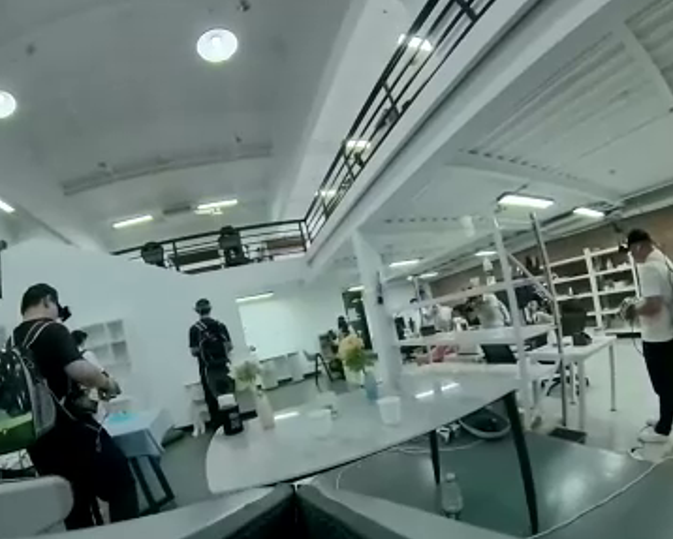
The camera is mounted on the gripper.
<question>Which one is closer up, the spot at x=365, y=481 or the table at pixel x=337, y=431? Return JSON.</question>
<answer>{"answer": "table at pixel x=337, y=431"}</answer>
<question>Estimate how far from the lens the spot at x=431, y=230 is. Report lengths in m. Return JSON.</question>
<answer>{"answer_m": 5.18}</answer>
<question>whats closer to the camera the spot at x=200, y=421 or the spot at x=378, y=226
Return JSON.</question>
<answer>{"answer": "spot at x=200, y=421"}</answer>
<question>Tell me which of the spot at x=472, y=111 and the spot at x=243, y=171 sits nearer to the lens. Return JSON.</question>
<answer>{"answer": "spot at x=472, y=111"}</answer>
<question>Let me know the depth of the spot at x=391, y=346. Report lengths in m. Return JSON.</question>
<answer>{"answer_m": 3.79}</answer>
